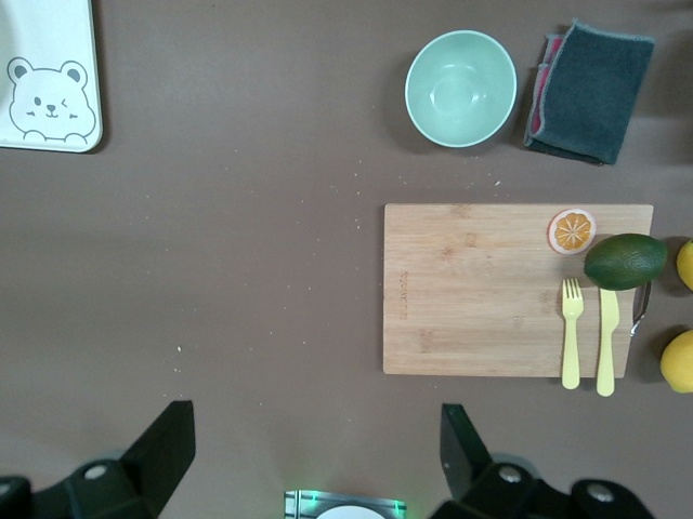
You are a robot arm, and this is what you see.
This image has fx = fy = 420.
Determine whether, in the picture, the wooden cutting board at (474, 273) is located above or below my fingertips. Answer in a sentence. The wooden cutting board at (474, 273) appears above the fingertips in the picture.
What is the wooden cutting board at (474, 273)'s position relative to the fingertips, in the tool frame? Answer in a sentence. Along the gripper's own axes, the wooden cutting board is offset from the fingertips by 17.7 centimetres to the right, 0.1 centimetres up and 37.9 centimetres forward.
